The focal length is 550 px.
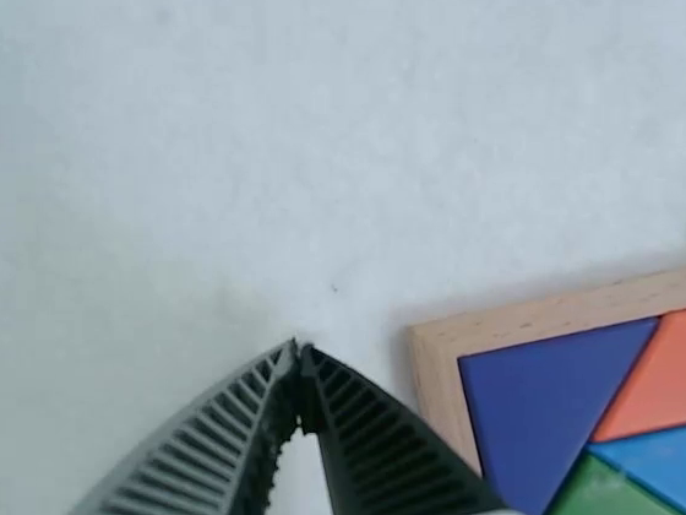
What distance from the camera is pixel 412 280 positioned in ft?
0.475

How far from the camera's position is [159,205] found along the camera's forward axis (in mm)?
149

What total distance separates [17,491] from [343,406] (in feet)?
0.334

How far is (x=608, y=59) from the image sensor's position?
0.147 metres

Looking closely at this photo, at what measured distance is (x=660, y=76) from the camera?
5.73 inches

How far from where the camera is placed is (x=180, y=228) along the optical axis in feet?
0.486

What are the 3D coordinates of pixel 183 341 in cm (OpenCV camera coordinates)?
(-4.2, 2.2, 14.6)

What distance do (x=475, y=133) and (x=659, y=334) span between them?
6.7cm

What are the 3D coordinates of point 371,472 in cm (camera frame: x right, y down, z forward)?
(0.5, 3.4, 8.8)

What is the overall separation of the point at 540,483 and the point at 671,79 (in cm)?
10.7

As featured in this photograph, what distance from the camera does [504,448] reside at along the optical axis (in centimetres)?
13.5

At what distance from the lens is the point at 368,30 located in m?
0.150

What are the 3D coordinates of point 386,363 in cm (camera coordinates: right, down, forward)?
(1.1, 2.8, 14.4)

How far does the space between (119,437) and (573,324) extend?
12.0 centimetres

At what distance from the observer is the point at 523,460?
0.134 m

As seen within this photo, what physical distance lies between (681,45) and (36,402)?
7.62 inches

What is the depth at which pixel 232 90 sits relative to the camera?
150 mm

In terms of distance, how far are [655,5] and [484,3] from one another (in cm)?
4.4
